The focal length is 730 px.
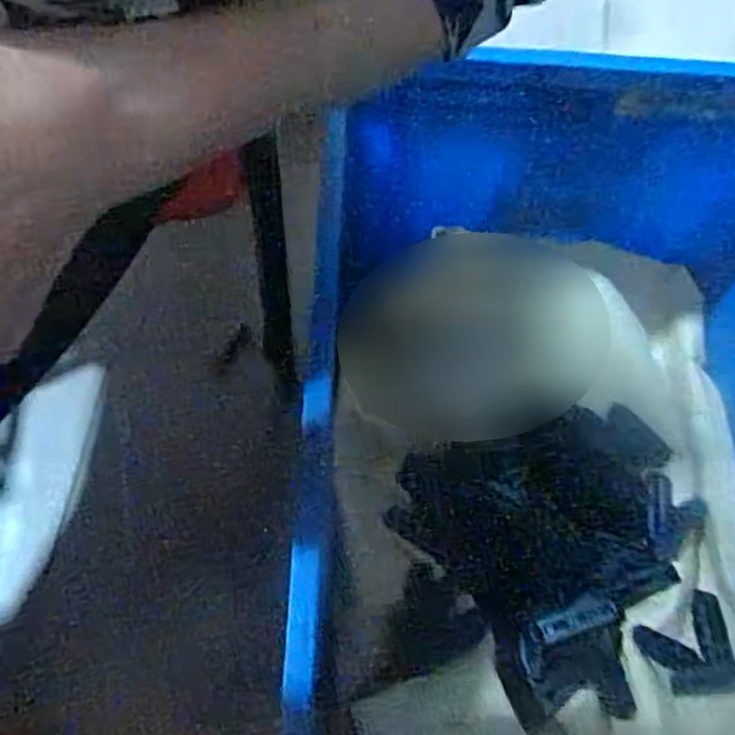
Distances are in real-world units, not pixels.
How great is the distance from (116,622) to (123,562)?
2.23 inches

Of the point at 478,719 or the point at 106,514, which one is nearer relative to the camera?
the point at 478,719

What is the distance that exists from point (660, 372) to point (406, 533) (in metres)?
0.307

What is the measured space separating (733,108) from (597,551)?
1.272 ft

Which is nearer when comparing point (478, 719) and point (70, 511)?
point (478, 719)

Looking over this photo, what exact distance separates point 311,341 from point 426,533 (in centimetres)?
20.7

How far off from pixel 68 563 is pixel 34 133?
590mm

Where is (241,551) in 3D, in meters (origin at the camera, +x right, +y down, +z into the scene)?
(-0.121, 0.177, 0.685)

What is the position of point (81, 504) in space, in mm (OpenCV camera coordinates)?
(-287, 137, 712)

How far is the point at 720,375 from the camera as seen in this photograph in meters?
0.740

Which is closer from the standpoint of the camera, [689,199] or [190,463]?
[689,199]

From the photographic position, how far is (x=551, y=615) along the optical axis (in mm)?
661

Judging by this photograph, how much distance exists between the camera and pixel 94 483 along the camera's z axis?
719 mm

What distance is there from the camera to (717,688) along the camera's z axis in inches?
24.82

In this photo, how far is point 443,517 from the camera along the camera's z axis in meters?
0.683

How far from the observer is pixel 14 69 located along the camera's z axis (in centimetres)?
19.2

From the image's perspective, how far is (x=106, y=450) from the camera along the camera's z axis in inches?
28.68

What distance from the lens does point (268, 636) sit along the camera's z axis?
65.8cm

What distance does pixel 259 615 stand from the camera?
66.4 centimetres

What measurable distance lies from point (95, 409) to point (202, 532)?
6.80 inches

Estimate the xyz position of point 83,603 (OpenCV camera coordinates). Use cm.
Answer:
(-27.4, 22.7, 67.7)
